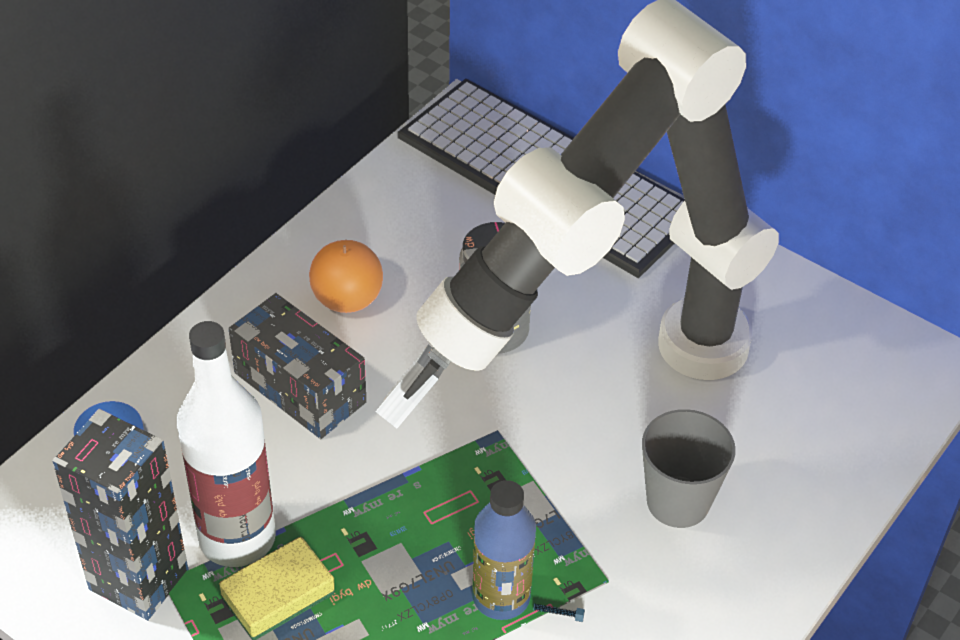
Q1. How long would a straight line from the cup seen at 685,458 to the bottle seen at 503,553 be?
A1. approx. 27 centimeters

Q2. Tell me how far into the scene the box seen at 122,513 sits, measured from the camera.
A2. approx. 147 centimeters

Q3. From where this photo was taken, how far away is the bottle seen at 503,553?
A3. approx. 153 centimeters

